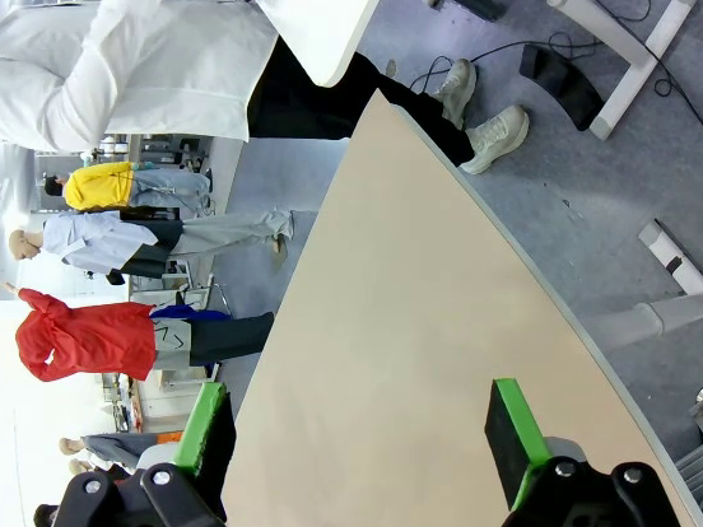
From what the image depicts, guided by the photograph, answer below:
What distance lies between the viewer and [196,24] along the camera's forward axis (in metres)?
0.83

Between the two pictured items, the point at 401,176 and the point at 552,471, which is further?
the point at 401,176

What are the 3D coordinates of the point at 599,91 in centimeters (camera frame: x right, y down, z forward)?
(66.8, -47.3, 107.2)

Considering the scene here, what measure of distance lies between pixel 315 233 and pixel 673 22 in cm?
102.9

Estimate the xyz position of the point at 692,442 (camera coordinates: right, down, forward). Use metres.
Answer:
(0.832, 0.439, 0.854)

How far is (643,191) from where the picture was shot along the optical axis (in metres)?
0.99

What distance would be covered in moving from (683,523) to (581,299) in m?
1.03

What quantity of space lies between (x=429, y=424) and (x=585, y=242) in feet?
3.03

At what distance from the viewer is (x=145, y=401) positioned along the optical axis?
3592mm

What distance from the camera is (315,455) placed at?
2.121ft

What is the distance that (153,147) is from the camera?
446.3 centimetres

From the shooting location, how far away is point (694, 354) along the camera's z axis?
878 millimetres

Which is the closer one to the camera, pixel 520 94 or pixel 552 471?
pixel 552 471

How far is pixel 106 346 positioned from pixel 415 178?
242.9 centimetres

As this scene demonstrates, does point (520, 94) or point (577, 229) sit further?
point (520, 94)

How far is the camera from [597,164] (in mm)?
1094

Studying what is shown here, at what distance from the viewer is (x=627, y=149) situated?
1.01m
